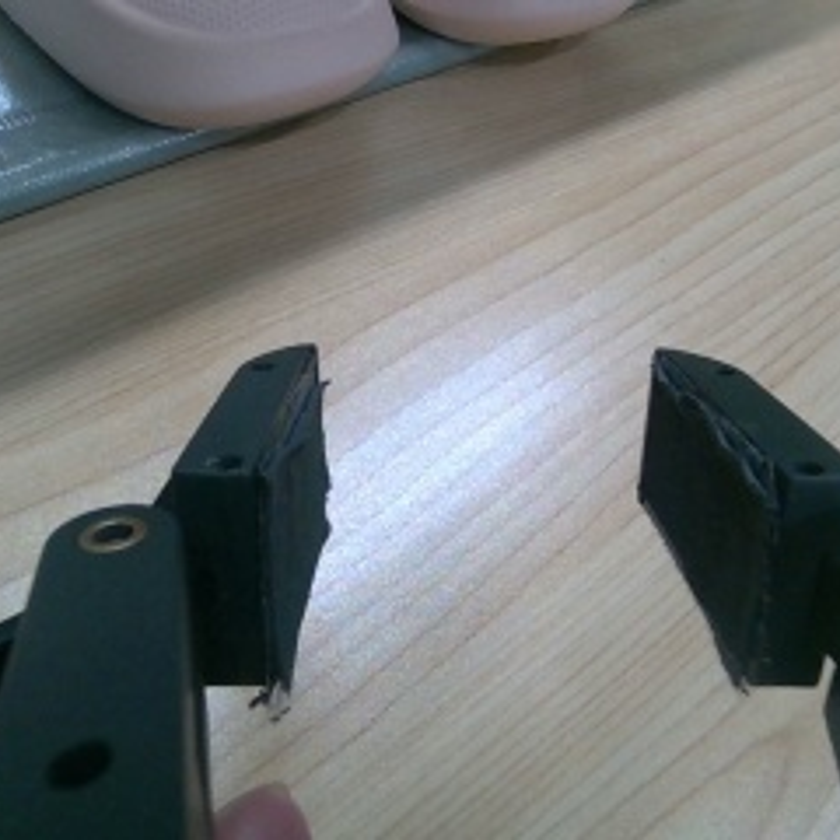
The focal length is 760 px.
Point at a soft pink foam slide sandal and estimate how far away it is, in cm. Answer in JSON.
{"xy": [197, 61], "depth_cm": 17.5}
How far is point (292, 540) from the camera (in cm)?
9.0
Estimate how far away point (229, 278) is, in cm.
18.7
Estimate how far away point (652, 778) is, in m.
0.149
